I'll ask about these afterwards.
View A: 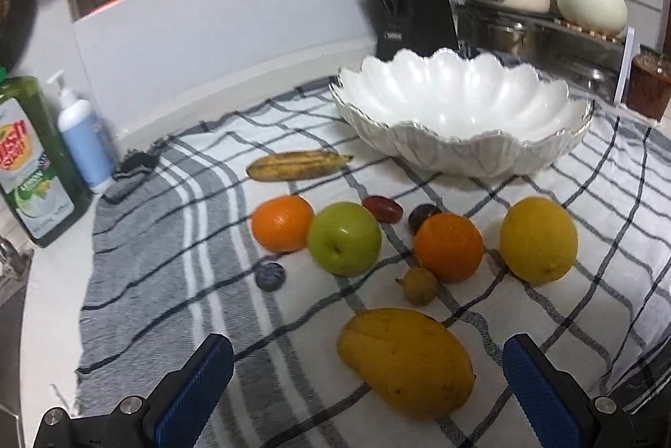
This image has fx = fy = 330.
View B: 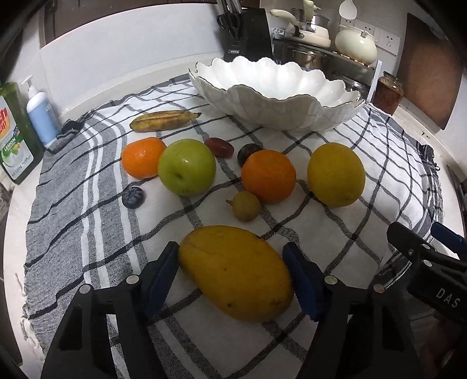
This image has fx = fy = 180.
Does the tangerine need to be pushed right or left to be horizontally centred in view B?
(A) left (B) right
(B) right
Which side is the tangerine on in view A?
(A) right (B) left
(A) right
